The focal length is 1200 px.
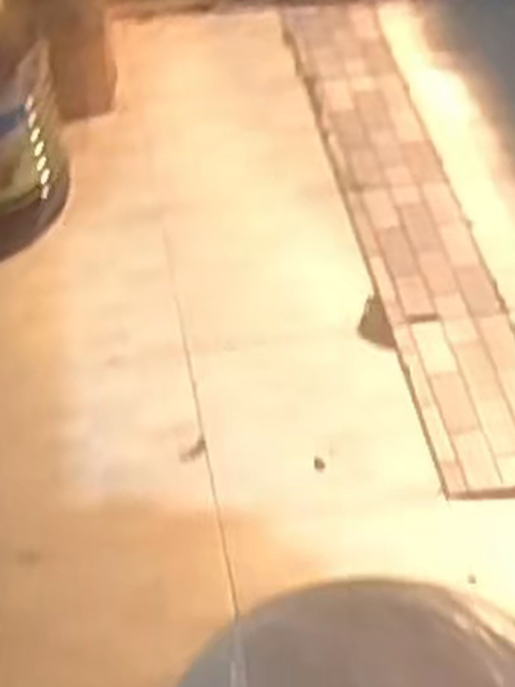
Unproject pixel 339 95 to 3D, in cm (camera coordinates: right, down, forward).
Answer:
(13.6, -41.6, 200.5)

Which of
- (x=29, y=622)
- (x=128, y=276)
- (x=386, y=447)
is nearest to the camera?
(x=29, y=622)

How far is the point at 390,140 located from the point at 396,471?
25.08 inches

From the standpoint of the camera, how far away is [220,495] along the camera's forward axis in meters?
1.546

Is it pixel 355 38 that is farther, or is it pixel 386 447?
pixel 355 38

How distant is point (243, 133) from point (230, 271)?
280 millimetres

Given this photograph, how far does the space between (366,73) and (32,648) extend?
3.732 ft

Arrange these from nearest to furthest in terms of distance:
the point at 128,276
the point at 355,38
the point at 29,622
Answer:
the point at 29,622 → the point at 128,276 → the point at 355,38

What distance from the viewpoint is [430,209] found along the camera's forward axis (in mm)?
1856

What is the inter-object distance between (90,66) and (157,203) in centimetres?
23.5

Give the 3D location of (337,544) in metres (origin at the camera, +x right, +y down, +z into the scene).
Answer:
(0.101, 0.253, 1.522)

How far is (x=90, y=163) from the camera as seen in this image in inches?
71.93

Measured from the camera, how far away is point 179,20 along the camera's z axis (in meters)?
2.060

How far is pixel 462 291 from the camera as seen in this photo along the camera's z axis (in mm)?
1761

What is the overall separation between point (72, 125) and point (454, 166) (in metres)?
0.612

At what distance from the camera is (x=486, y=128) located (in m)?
1.978

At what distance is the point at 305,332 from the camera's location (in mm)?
1712

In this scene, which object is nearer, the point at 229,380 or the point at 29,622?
the point at 29,622

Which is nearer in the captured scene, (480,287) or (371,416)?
(371,416)

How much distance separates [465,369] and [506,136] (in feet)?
1.633

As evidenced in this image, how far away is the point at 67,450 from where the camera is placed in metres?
1.556

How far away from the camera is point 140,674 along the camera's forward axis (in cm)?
139.3

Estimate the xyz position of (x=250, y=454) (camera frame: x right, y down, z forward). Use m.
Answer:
(-0.009, 0.146, 1.584)
